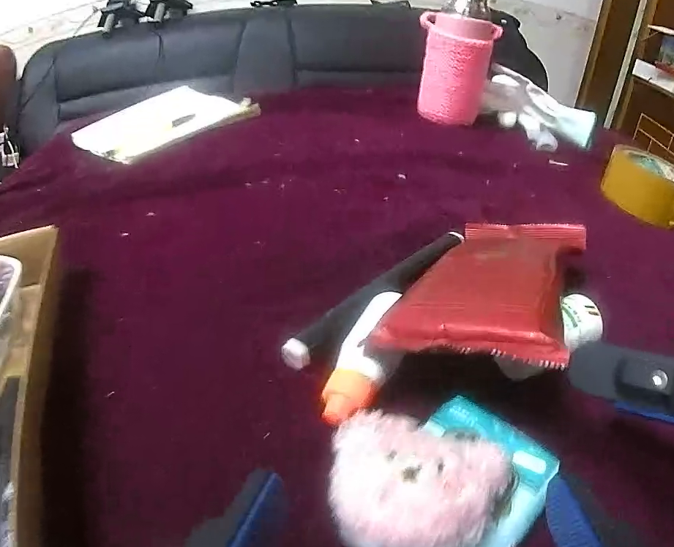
Which would the camera see as farther away: the black marker located at (x=350, y=312) or the pink knitted bottle sleeve located at (x=455, y=69)?
Options: the black marker | the pink knitted bottle sleeve
Answer: the pink knitted bottle sleeve
Which is at a greater distance from the camera, the red packet located at (x=484, y=303) or the teal card located at (x=530, y=495)?
Options: the red packet | the teal card
Answer: the red packet
From where this photo was taken, how far away is the spot at (x=565, y=44)?
Options: 471 inches | 121 inches | 238 inches | 61 inches
Answer: 61 inches
